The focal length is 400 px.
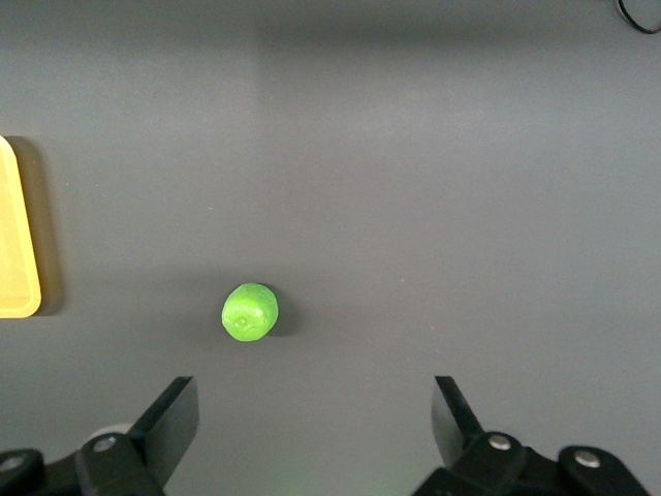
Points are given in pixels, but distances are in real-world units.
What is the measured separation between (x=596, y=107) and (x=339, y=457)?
2.073 feet

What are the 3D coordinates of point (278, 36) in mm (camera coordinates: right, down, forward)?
(-71, -276, 514)

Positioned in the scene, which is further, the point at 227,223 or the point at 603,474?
the point at 227,223

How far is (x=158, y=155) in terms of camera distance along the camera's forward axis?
1.809ft

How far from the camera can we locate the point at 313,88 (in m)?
0.526

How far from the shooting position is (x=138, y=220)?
1.874 ft

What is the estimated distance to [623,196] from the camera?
0.542 meters

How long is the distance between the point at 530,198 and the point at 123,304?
1.997 feet

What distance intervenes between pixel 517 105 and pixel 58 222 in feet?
2.173

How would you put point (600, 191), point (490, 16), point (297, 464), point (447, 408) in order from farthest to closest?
point (297, 464), point (600, 191), point (490, 16), point (447, 408)

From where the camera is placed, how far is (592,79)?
1.680 ft

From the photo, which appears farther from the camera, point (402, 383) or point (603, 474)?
point (402, 383)

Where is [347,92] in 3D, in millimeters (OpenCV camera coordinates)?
(19, -207, 525)

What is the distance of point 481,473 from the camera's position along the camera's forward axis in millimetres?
91

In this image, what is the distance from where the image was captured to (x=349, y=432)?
0.632m

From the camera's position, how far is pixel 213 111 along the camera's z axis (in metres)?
0.536

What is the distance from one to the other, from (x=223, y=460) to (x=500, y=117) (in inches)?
26.33

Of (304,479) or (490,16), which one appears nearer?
(490,16)

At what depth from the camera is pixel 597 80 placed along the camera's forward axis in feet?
1.681

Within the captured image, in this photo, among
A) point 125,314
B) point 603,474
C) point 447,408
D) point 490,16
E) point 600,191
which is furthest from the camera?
point 125,314

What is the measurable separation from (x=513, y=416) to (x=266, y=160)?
537 mm

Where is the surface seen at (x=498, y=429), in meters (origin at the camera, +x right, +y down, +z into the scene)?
(0.259, 0.282, 0.622)

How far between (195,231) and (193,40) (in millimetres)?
254
